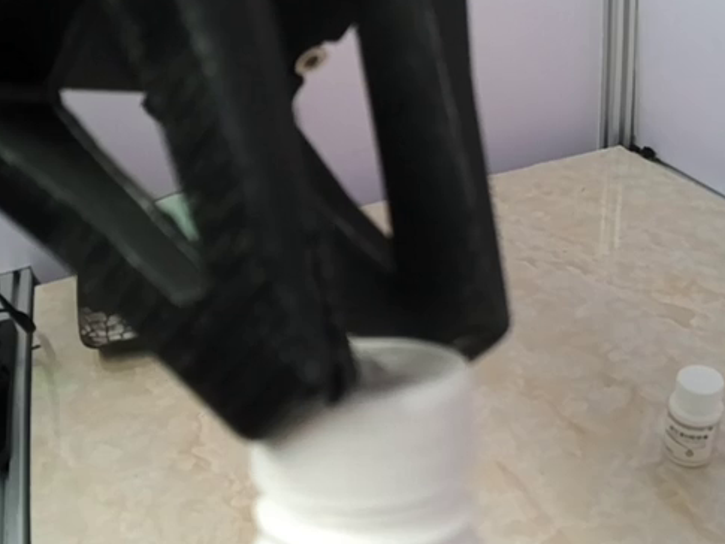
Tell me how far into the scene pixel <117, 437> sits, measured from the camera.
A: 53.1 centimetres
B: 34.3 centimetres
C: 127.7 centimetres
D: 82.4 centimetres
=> A: 53.1 centimetres
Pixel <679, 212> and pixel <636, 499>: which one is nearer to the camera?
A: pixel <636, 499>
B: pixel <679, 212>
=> A: pixel <636, 499>
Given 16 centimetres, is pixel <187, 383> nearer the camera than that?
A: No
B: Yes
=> B: Yes
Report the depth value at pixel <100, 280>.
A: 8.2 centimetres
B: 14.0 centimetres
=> A: 8.2 centimetres
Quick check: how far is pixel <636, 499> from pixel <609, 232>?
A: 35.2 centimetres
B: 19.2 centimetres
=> A: 35.2 centimetres
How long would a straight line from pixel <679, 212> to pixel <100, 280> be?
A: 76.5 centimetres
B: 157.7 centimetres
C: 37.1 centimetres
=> A: 76.5 centimetres
